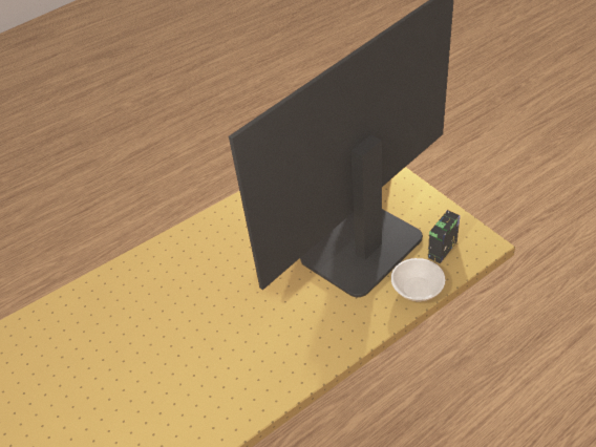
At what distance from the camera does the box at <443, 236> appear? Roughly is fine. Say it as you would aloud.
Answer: One hundred thirty centimetres.
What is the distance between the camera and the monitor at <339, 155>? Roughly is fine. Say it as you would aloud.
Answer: One hundred seventeen centimetres.
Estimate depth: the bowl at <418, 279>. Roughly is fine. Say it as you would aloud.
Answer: One hundred thirty-three centimetres.
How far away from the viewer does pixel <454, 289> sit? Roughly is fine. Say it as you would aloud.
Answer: One hundred thirty-one centimetres.
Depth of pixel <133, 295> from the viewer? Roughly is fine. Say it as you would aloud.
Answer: One hundred thirty-seven centimetres.
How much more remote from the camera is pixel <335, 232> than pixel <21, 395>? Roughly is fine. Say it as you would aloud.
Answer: Nineteen centimetres.
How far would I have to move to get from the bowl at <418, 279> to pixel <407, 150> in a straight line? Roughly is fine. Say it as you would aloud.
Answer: Twenty-five centimetres.
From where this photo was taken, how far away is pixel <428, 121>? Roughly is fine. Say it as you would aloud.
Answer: One hundred thirty-six centimetres.
